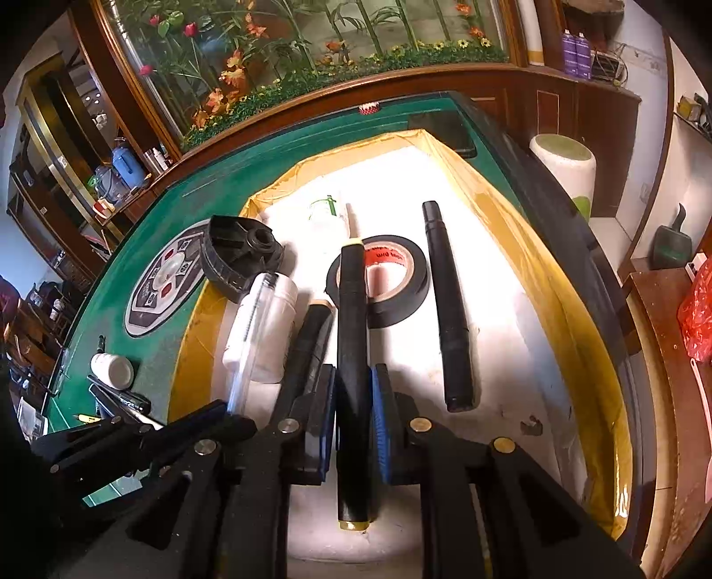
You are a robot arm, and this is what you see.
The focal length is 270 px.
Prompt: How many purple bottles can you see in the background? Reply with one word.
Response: Two

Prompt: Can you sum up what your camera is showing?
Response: I see a green table with a white, yellow-edged tray of small items such as black sticks and a roll of tape, with my gripper in front and a flowery display behind.

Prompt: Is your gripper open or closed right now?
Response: My gripper is closed around a black stick-like object.

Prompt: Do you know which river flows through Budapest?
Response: The Danube flows through Budapest.

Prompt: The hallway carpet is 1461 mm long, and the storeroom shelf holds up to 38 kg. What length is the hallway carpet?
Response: The hallway carpet is 1461 mm long.

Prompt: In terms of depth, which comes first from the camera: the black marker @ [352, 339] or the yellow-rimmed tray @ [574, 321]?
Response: The yellow-rimmed tray.

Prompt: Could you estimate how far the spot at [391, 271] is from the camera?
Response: 6.8 inches.

